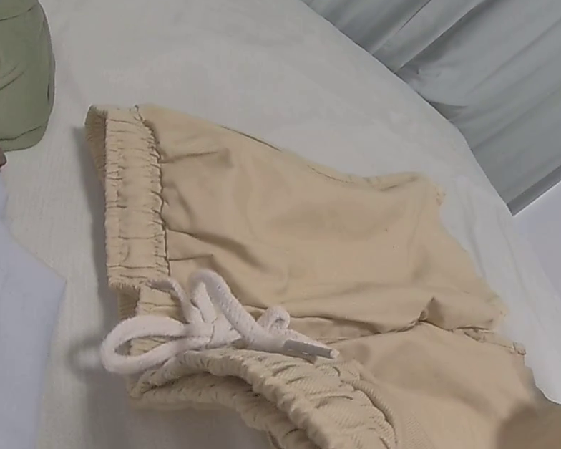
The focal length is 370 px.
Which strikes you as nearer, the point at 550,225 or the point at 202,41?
the point at 202,41

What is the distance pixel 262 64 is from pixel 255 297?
15.02 inches

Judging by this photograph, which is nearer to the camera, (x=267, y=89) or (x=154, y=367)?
(x=154, y=367)

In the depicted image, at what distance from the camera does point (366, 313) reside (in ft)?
0.76

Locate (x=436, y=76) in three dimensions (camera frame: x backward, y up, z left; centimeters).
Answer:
(-133.3, 59.2, -57.7)

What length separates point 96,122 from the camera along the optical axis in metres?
0.21

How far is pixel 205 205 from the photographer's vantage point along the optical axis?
200 millimetres

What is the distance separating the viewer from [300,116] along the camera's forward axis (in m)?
0.44

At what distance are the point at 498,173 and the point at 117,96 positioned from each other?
1.99m

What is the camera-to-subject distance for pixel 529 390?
331 millimetres

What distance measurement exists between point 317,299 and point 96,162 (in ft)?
0.51

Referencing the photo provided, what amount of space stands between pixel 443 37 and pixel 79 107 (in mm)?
1418

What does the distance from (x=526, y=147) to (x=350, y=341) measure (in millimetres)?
1943

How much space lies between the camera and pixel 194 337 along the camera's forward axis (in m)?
0.14

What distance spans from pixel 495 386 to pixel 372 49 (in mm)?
1257

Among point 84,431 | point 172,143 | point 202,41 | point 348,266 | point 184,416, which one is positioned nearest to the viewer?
point 84,431

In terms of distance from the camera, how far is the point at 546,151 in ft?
5.47

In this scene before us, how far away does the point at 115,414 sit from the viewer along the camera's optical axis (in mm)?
142

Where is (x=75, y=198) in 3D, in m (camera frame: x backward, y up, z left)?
(-0.198, 0.017, 0.112)

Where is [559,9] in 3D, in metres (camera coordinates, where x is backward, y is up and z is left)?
(-1.087, 0.881, -0.993)

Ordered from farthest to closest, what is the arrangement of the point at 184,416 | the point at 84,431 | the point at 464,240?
the point at 464,240, the point at 184,416, the point at 84,431

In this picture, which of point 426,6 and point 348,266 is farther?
point 426,6

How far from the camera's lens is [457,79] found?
52.89 inches
